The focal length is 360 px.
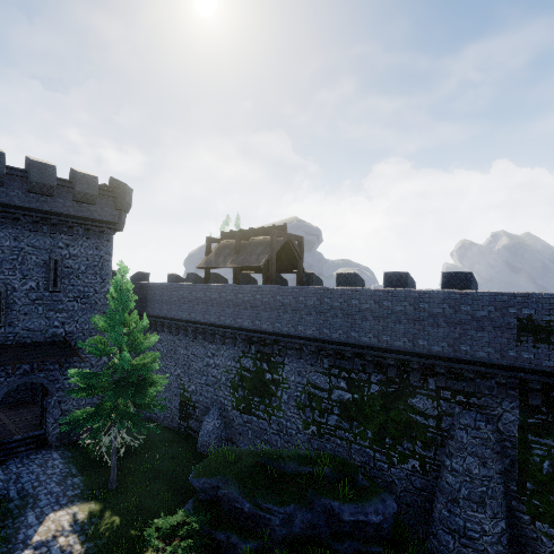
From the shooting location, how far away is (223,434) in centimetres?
2240

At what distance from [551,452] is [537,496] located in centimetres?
163

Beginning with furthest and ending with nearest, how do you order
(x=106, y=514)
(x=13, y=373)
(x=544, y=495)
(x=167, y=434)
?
(x=167, y=434) → (x=13, y=373) → (x=106, y=514) → (x=544, y=495)

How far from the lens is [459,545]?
12692mm

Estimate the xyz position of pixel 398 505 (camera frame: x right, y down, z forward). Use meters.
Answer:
(5.14, 9.79, 15.68)

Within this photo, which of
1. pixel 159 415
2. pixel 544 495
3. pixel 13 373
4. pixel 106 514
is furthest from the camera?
pixel 159 415

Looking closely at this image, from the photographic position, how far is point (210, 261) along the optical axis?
24.3 m

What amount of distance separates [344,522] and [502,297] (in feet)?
32.1

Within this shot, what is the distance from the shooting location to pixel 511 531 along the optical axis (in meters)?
13.0

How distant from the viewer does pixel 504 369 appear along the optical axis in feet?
43.5

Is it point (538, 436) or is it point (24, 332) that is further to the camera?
point (24, 332)

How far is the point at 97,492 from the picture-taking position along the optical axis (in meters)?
16.6

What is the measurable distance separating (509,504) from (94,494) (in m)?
17.2

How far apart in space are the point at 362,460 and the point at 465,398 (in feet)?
18.3

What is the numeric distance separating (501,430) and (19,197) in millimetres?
25691

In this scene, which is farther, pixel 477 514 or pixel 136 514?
pixel 136 514

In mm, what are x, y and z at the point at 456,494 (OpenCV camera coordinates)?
(6354, 7782, 13240)

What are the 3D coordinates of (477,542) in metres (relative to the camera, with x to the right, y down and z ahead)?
(6.71, 8.94, 12.51)

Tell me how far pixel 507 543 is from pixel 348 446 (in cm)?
645

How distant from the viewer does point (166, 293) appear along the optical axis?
87.4 feet

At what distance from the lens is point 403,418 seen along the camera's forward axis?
1578cm

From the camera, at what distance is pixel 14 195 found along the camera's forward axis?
19610mm

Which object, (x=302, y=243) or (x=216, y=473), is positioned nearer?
(x=216, y=473)
